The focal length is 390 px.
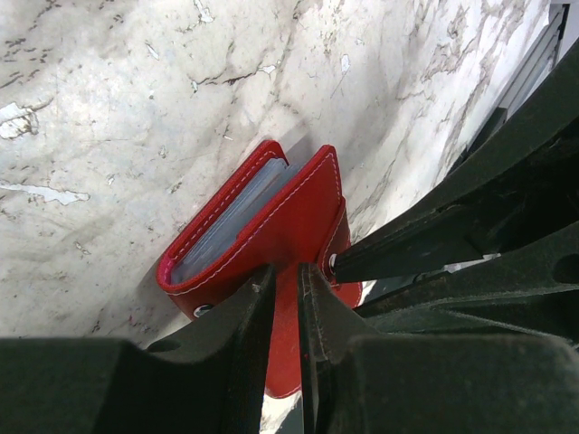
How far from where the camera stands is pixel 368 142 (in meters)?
0.212

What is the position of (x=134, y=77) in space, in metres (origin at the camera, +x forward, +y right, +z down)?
(0.104, -0.041, -0.037)

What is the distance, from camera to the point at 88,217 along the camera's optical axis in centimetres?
10.6

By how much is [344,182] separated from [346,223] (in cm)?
3.3

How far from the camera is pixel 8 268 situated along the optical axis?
95 mm

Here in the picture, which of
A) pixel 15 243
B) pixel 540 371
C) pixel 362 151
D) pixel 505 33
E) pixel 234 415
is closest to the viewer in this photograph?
pixel 540 371

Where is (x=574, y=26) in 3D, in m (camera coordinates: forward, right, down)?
(0.524, 0.392, -0.263)

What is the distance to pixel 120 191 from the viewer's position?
0.111 m

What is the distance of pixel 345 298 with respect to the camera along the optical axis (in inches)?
7.79

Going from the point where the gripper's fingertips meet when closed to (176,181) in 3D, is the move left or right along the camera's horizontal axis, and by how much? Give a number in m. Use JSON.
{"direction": "left", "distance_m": 0.034}

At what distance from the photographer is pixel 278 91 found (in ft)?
0.482

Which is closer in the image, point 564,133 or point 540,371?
point 540,371

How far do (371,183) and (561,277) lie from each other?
132 millimetres

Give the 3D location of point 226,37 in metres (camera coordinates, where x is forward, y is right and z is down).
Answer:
(0.123, -0.019, -0.056)

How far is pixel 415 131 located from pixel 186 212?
180mm

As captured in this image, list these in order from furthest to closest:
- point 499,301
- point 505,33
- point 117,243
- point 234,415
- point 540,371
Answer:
point 505,33 → point 499,301 → point 117,243 → point 234,415 → point 540,371

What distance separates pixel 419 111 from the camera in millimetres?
251

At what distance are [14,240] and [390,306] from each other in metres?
0.115

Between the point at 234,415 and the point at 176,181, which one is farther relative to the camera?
the point at 176,181

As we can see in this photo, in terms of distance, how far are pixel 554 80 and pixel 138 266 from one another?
0.142m

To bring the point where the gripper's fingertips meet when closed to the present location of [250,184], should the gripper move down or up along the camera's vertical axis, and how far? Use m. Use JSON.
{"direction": "up", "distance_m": 0.032}

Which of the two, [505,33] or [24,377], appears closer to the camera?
[24,377]

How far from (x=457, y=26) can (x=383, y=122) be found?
103 millimetres

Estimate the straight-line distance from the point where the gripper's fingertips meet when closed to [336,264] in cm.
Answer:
3.2

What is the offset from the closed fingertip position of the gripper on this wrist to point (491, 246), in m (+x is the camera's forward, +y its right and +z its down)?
(0.011, 0.086, -0.008)

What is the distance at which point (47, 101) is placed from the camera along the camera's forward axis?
0.091 m

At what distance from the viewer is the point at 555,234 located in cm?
10.9
